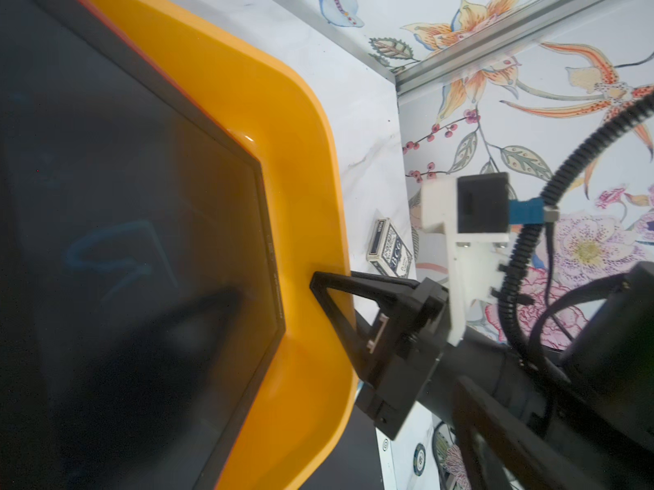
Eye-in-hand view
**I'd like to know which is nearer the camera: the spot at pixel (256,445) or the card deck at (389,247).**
spot at pixel (256,445)

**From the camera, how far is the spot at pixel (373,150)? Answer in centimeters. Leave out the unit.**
40.1

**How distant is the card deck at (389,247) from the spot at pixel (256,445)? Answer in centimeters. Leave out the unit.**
26.7

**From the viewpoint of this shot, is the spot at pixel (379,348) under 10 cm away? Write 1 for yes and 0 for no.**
0

